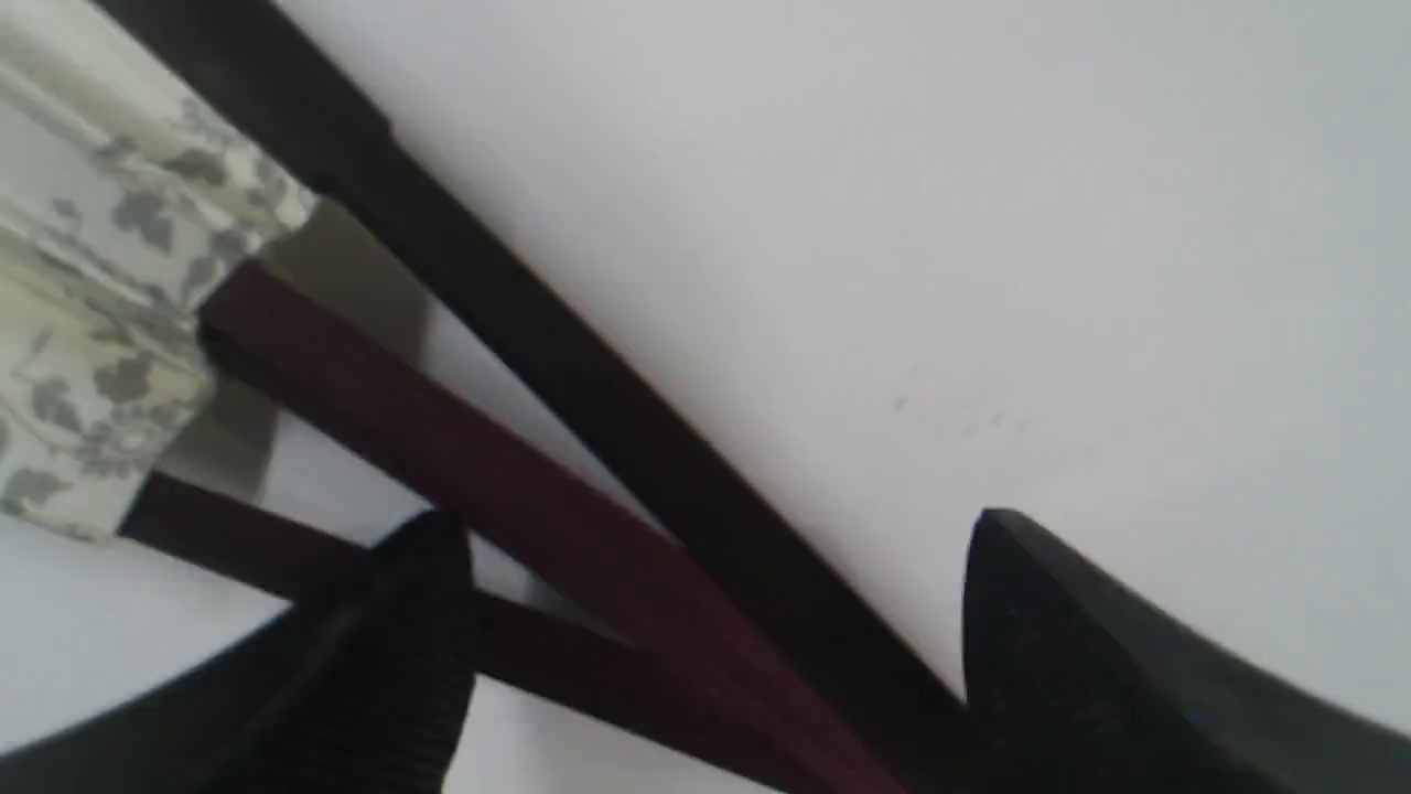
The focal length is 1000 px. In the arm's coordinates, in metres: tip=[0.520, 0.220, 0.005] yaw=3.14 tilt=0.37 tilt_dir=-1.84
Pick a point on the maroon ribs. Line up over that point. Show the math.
Maroon ribs: at (441, 441)
Spot straight below the gripper: (708, 563)
Error right in the image ~ -0.034 m
Error up in the image ~ 0.016 m
Image right, in the arm's axes = (cos(yaw), sin(yaw)) = (cos(3.14), sin(3.14)) = (-1.000, 0.002)
Image up, in the arm's axes = (-sin(yaw), cos(yaw)) = (-0.002, -1.000)
Move = error right * image right + error up * image up = -0.034 * (-1.000, 0.002) + 0.016 * (-0.002, -1.000) = (0.034, -0.016) m
New position = tip + move = (0.520, 0.220) + (0.034, -0.016) = (0.554, 0.204) m
Length of the move = sqrt(0.034**2 + (-0.016)**2) = 0.038 m
Lined up to begin with (within 0.02 m)? 0.038 >= 0.02, so no
